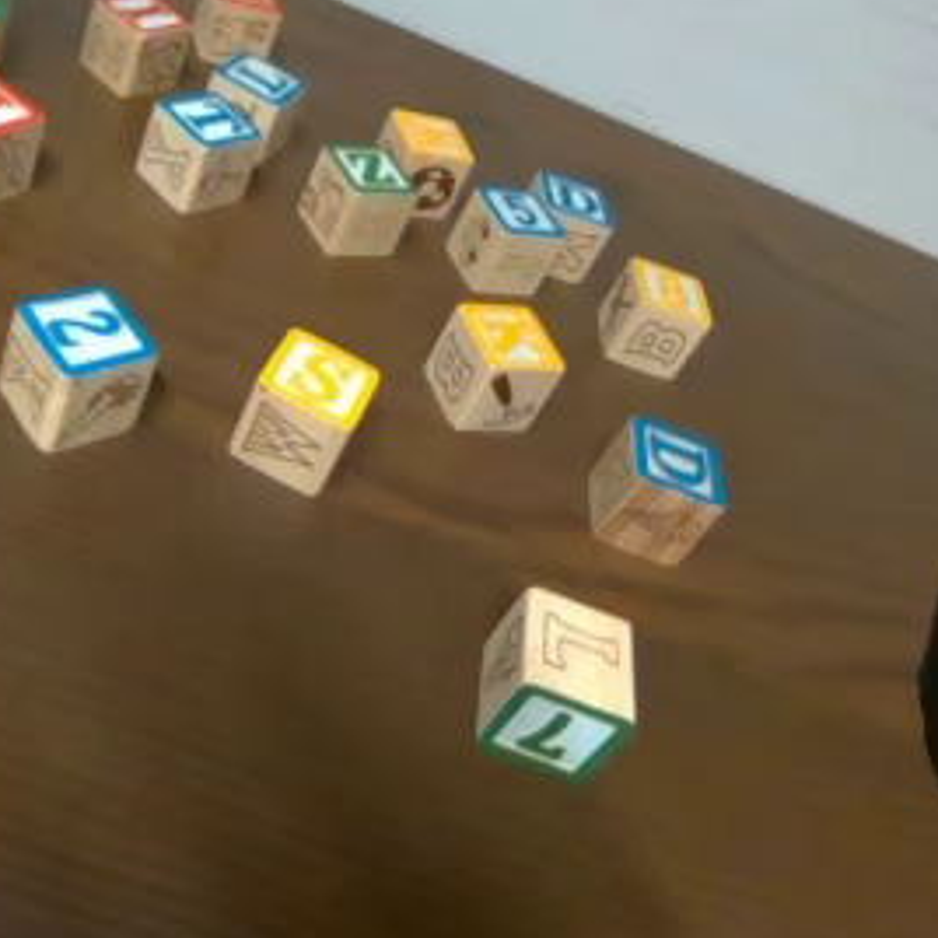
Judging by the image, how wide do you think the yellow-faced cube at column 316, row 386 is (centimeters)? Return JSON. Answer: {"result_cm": 2.8}
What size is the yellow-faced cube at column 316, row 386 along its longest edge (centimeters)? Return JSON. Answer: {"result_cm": 4.1}
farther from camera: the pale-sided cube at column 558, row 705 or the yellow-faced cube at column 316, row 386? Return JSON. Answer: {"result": "yellow-faced cube"}
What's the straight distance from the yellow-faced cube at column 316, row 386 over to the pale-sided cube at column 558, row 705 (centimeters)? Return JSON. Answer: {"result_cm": 10.5}
